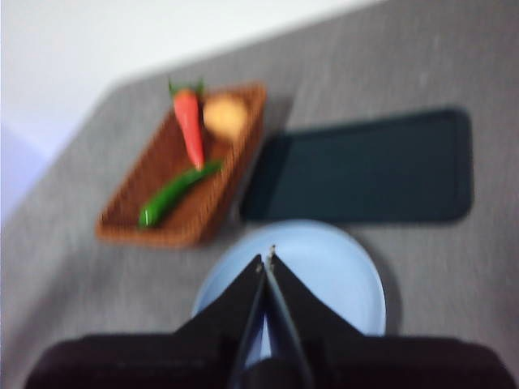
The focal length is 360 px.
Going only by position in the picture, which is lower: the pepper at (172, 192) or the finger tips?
the finger tips
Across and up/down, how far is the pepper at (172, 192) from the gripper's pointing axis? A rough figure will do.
left: 13 cm, down: 11 cm
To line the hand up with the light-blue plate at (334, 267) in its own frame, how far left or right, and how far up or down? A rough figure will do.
right: 7 cm, down: 13 cm
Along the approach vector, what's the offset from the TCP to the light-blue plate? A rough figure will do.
22 cm
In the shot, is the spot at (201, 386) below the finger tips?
yes
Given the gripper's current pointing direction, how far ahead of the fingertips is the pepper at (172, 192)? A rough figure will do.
38 cm
